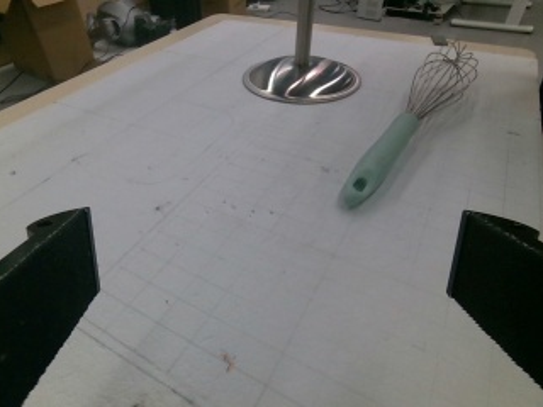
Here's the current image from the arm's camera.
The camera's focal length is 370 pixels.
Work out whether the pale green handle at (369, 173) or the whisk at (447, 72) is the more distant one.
the whisk
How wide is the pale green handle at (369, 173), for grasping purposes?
23mm
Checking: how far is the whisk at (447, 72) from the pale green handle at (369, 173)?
303mm
